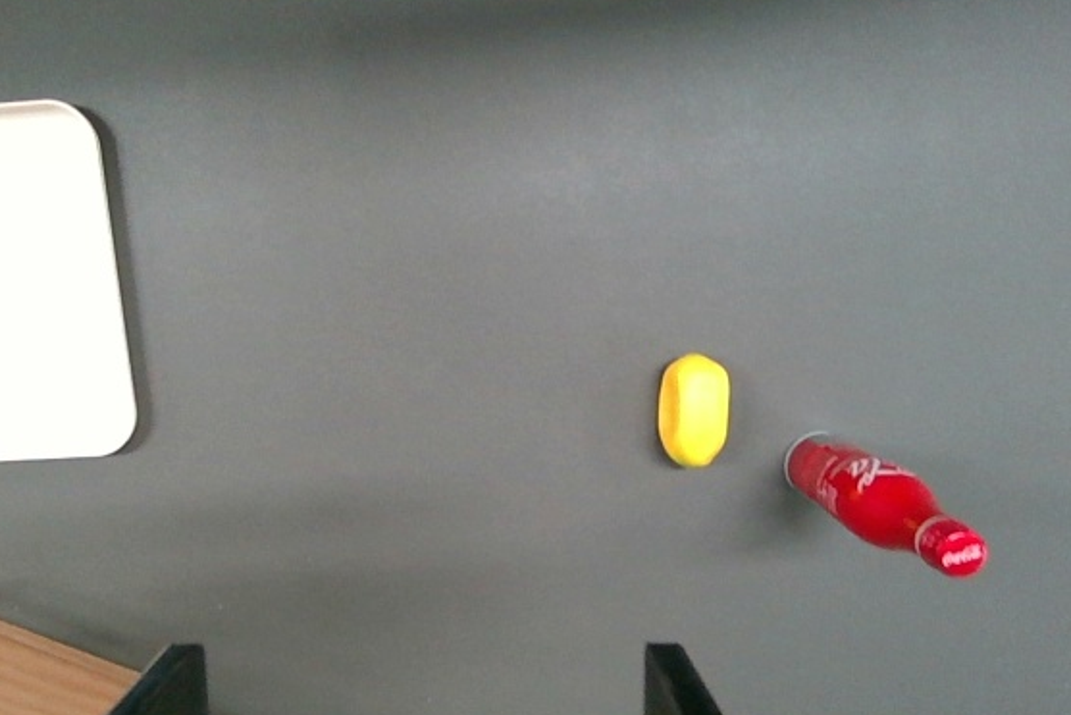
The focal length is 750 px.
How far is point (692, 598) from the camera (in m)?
0.591
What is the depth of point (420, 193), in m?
0.546
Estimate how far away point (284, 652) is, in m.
0.608
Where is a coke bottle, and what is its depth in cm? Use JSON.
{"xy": [881, 500], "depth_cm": 44.3}
